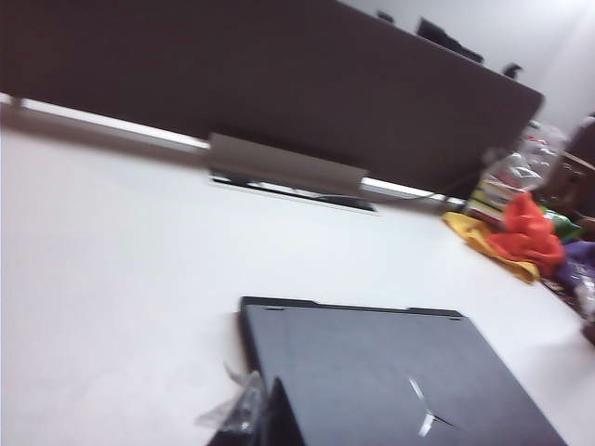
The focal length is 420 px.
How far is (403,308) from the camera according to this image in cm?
64.7

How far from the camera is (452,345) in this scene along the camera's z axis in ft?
1.89

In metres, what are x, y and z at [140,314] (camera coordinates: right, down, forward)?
(-0.173, 0.095, 0.446)

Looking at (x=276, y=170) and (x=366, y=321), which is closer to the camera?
(x=366, y=321)

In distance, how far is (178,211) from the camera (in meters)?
0.63

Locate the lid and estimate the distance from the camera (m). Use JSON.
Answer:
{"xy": [372, 372], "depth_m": 0.475}

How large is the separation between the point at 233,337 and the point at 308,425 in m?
0.13

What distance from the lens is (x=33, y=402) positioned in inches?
13.07

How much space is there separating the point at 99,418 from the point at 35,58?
0.58m

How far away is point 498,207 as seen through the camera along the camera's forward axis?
101.3 cm

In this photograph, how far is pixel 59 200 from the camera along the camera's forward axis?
54.8 cm

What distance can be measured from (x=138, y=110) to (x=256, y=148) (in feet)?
0.73

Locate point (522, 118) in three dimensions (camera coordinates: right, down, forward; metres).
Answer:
(0.546, -0.267, 1.070)

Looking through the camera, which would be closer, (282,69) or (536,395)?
(536,395)

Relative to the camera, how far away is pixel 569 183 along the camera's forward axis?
3.487 ft

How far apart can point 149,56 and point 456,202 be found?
0.82 m

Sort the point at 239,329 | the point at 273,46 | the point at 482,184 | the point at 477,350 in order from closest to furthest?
the point at 239,329, the point at 477,350, the point at 273,46, the point at 482,184

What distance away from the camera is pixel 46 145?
64.7 centimetres
